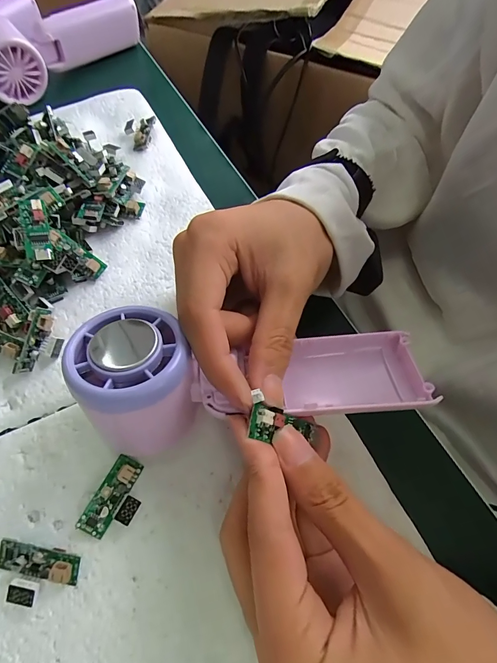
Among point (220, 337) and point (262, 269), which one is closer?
point (220, 337)

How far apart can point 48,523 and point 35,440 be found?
43 mm

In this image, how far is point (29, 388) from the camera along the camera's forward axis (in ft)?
0.654

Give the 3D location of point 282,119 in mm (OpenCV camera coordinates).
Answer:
(37, -244, 418)

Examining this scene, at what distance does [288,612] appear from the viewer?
11.8 cm

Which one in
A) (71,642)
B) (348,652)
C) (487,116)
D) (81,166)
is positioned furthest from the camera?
(81,166)

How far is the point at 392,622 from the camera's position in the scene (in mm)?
114

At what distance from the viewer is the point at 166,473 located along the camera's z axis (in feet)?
0.609

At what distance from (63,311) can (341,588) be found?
8.24 inches

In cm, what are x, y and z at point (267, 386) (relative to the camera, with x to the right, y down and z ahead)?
(0.7, 2.4, 15.8)

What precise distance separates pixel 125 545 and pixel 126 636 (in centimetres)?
3.5

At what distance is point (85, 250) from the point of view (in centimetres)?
23.2

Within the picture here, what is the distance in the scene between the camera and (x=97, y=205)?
0.243 m

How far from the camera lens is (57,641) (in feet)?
0.497

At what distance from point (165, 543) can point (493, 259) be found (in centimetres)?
26.2

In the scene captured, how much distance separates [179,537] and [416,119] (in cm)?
34.0

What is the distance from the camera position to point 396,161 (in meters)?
0.294

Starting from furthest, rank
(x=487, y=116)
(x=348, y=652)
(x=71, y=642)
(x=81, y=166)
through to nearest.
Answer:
1. (x=81, y=166)
2. (x=487, y=116)
3. (x=71, y=642)
4. (x=348, y=652)

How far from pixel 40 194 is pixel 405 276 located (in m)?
0.301

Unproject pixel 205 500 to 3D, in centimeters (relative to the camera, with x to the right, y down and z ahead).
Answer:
(-2.3, 8.7, 18.4)

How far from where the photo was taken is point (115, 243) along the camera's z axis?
0.818 feet

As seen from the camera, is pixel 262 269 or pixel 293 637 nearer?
pixel 293 637

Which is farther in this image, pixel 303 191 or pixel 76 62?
pixel 76 62
